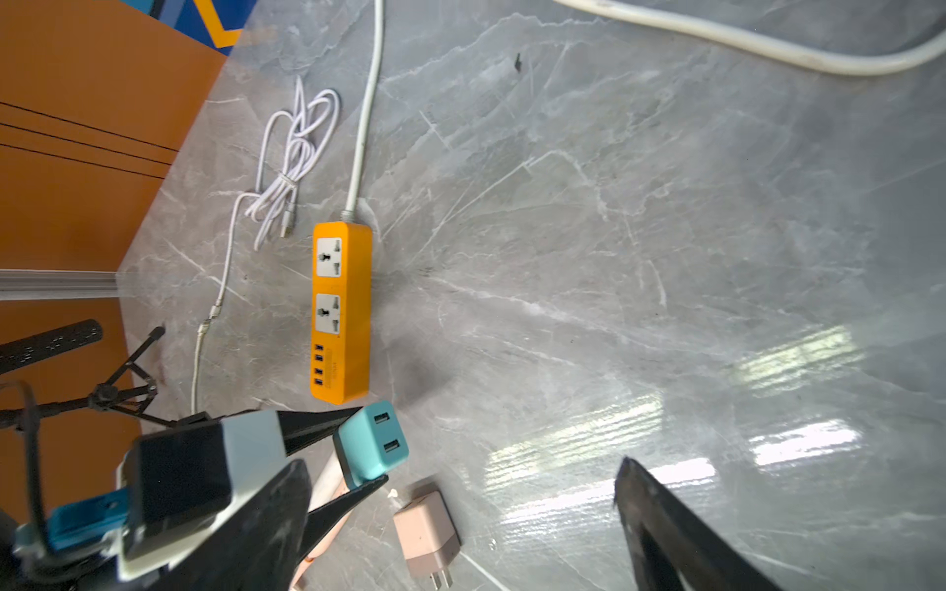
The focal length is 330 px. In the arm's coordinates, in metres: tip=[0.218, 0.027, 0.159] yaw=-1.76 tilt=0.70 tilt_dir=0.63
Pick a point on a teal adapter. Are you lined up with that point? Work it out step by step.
Teal adapter: at (369, 440)
Going straight down, the gripper lands at: (581, 369)
Gap right in the picture: about -0.120 m
Gap up in the picture: about -0.044 m
Picture right, in the arm's axes = (cos(yaw), sin(yaw)) = (cos(-1.76), sin(-1.76)) = (-0.188, -0.982)
Picture up, in the arm's axes = (-sin(yaw), cos(yaw)) = (0.982, -0.188)
Move = gap right * picture right + gap up * picture up = -0.120 * (-0.188, -0.982) + (-0.044) * (0.982, -0.188) = (-0.021, 0.126) m
New position = tip + move = (0.218, 0.027) + (-0.021, 0.126) = (0.197, 0.153) m
Distance to move = sqrt((-0.021)^2 + 0.126^2) = 0.128 m
Lined up (within 0.02 m)? 0.128 >= 0.02, so no
